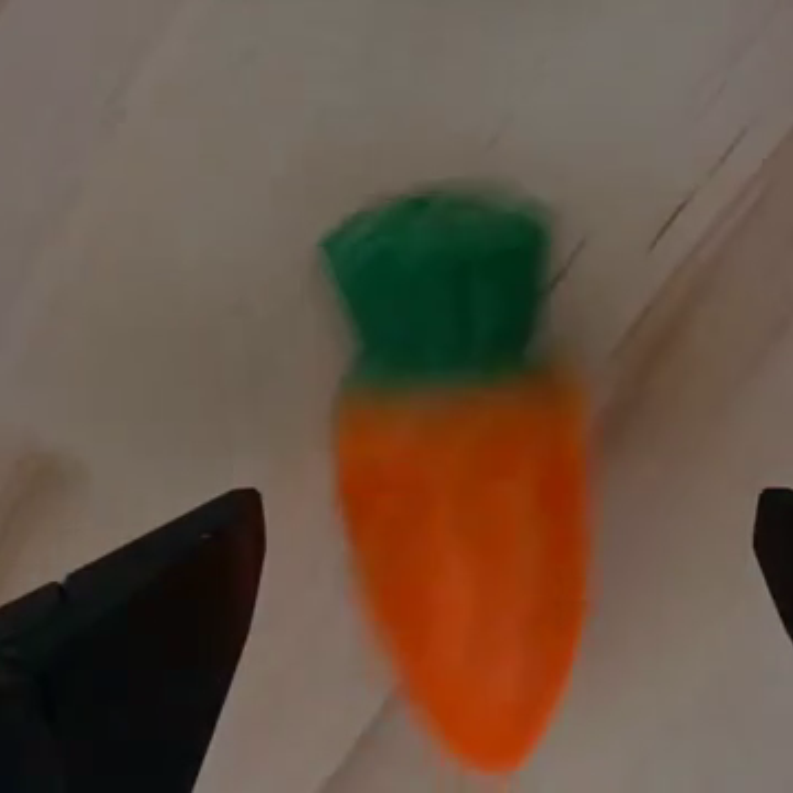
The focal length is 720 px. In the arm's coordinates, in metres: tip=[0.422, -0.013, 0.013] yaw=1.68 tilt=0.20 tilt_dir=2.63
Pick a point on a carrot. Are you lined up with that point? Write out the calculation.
Carrot: at (463, 540)
Where the gripper would land: (516, 527)
Gap right in the picture ~ -0.008 m
Gap up in the picture ~ -0.001 m
Picture right, in the arm's axes = (cos(yaw), sin(yaw)) = (cos(1.68), sin(1.68)) = (-0.109, 0.994)
Picture up, in the arm's axes = (-sin(yaw), cos(yaw)) = (-0.994, -0.109)
Move = gap right * picture right + gap up * picture up = -0.008 * (-0.109, 0.994) + (-0.001) * (-0.994, -0.109) = (0.002, -0.008) m
Goal = tip + move = (0.422, -0.013) + (0.002, -0.008) = (0.424, -0.021) m
Length of the move = sqrt(0.002**2 + (-0.008)**2) = 0.008 m
Lined up (within 0.02 m)? 0.008 < 0.02, so yes
